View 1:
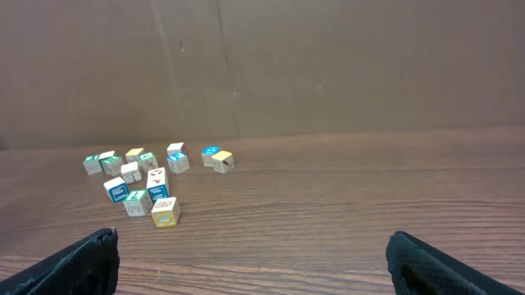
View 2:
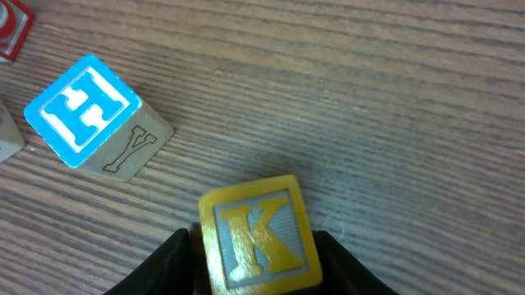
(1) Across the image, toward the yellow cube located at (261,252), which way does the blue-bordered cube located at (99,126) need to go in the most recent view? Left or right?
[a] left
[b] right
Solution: b
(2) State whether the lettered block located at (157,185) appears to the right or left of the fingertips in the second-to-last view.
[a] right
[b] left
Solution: b
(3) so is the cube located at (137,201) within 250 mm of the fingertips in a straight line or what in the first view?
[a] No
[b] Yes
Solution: a
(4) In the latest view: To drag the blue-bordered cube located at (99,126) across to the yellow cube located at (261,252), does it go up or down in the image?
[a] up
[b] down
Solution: b
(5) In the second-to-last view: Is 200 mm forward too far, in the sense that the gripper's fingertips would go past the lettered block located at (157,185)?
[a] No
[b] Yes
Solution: a
